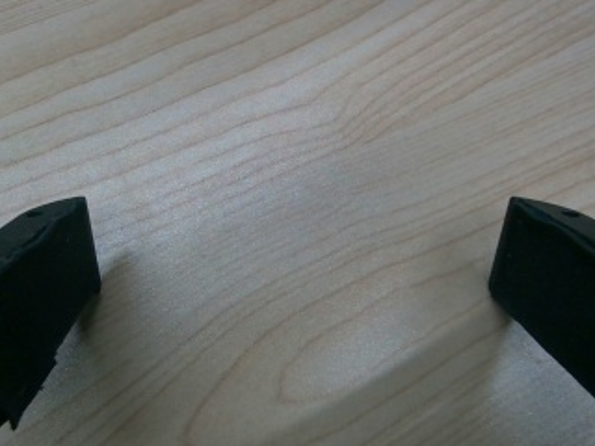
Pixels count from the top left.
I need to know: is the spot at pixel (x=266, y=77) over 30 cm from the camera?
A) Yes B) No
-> B) No
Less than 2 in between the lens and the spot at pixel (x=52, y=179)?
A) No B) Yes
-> A) No
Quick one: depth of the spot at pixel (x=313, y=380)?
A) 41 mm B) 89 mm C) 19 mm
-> B) 89 mm
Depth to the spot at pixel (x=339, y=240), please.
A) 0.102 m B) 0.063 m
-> A) 0.102 m
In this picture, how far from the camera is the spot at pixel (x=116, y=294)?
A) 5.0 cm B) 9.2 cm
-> B) 9.2 cm
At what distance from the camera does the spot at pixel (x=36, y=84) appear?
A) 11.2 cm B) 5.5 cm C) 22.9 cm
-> A) 11.2 cm
